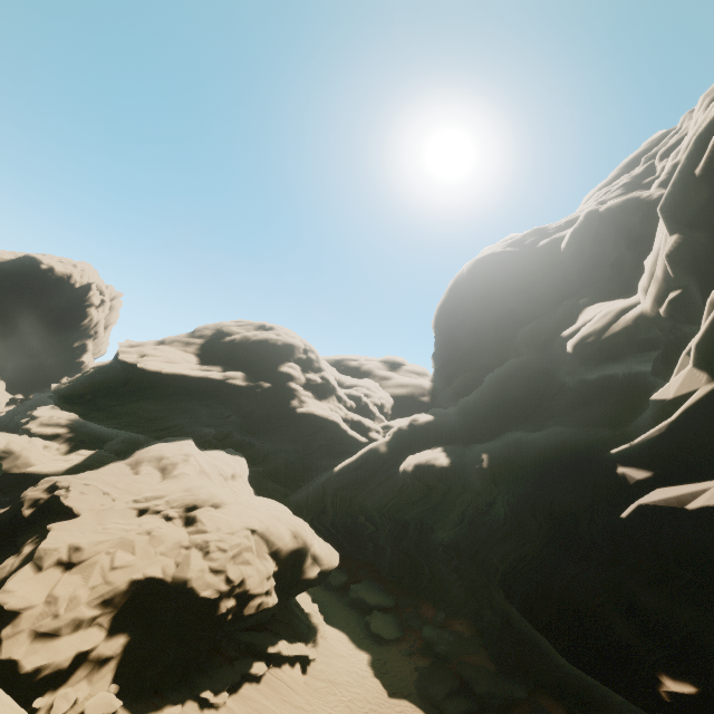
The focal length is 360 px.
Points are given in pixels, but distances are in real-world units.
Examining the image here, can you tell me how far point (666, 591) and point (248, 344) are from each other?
39681 mm

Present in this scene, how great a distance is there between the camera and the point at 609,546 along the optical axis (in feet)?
59.0

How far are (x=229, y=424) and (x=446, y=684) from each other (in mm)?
30969

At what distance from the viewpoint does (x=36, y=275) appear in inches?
2056

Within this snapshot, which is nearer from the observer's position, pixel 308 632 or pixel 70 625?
pixel 70 625

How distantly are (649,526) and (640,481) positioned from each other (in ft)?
6.99

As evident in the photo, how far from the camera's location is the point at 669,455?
17234 millimetres

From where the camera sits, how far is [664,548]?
50.5ft

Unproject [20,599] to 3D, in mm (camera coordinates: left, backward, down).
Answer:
(12536, -13305, 9043)

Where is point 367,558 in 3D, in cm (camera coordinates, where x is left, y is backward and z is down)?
(-109, -3678, 2075)

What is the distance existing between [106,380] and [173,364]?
18.3 feet

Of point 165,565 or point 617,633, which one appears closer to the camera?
point 617,633

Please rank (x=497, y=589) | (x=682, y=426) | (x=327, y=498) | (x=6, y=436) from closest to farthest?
(x=682, y=426) < (x=497, y=589) < (x=327, y=498) < (x=6, y=436)

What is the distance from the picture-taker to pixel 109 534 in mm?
17078

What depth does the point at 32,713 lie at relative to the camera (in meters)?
11.3

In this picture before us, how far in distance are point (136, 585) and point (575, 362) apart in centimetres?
3271

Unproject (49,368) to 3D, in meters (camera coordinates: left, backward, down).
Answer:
(52.65, -61.16, 2.01)

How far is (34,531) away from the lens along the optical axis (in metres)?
17.4

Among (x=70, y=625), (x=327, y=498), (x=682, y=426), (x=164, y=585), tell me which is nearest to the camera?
(x=70, y=625)

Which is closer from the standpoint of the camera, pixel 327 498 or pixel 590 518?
pixel 590 518

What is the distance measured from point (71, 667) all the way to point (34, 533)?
7537mm

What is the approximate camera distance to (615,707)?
17516mm

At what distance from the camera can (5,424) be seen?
236ft
